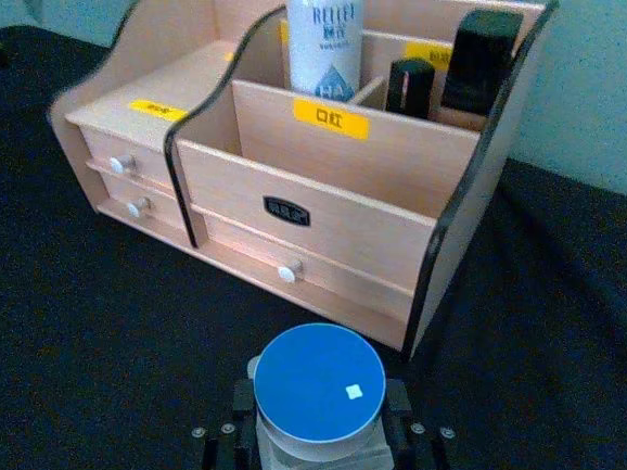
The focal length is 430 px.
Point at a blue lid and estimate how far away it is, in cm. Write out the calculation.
Location: (318, 375)
Edges: (254, 383), (384, 383)
Size in the image = 384 - 254 = 130 px
Physical size: about 4.4 cm
Distance from the camera = focal length * physical size / size in the image = 430 * 4.4 / 130 = 14.6 cm
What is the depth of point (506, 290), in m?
0.274
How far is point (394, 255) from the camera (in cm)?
21.3
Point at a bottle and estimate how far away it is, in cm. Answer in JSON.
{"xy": [325, 27], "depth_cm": 23.3}
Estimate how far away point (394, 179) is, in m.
0.252
